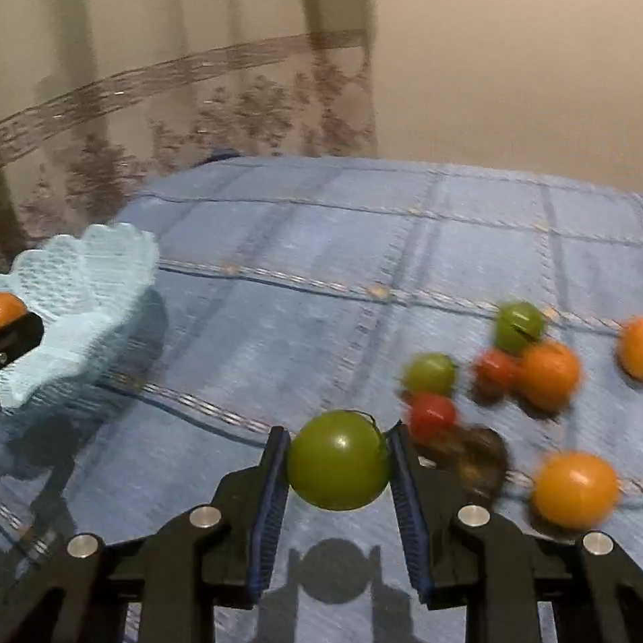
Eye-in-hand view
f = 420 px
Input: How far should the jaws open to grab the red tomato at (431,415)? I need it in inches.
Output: Close to 0.9 inches.
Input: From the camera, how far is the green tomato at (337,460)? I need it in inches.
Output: I'd say 4.0 inches.
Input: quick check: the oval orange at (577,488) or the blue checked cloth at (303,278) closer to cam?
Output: The oval orange sits closer.
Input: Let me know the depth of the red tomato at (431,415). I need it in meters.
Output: 0.193 meters from the camera.
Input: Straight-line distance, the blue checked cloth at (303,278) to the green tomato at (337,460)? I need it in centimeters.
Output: Straight line: 22.9 centimeters.
